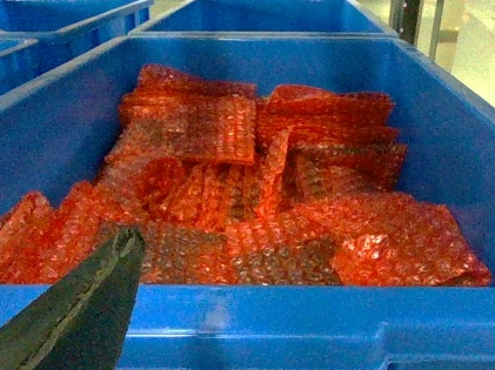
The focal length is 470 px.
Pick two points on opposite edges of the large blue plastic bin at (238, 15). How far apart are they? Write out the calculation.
Actual span: about 35.5 cm
Endpoints: (161, 14), (375, 17)
Span in the image = sqrt((375 - 161)^2 + (17 - 14)^2) = 214 px
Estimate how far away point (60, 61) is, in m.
0.623
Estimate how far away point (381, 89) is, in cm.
59.5
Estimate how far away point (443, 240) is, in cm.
29.8
